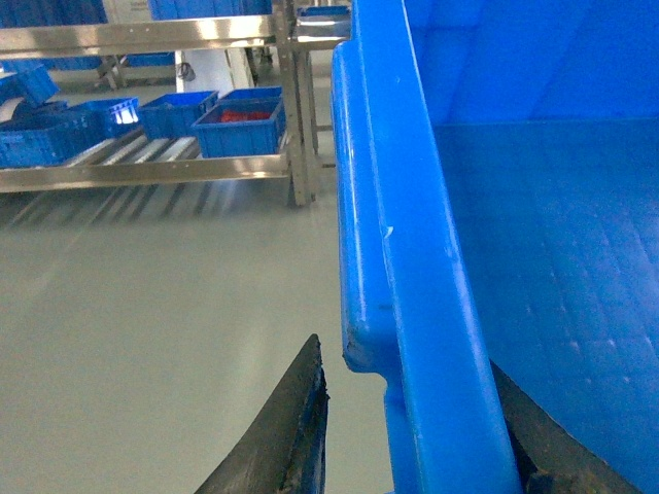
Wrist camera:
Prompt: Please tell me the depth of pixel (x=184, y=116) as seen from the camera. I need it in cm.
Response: 206.5 cm, roughly.

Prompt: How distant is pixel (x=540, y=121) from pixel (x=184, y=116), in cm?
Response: approx 206.9 cm

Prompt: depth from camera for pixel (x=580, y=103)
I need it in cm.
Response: That's 29.6 cm.

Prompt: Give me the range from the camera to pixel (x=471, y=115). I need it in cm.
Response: Around 29.8 cm.

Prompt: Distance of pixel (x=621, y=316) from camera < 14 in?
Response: yes

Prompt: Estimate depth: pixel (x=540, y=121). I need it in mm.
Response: It's 307 mm away.

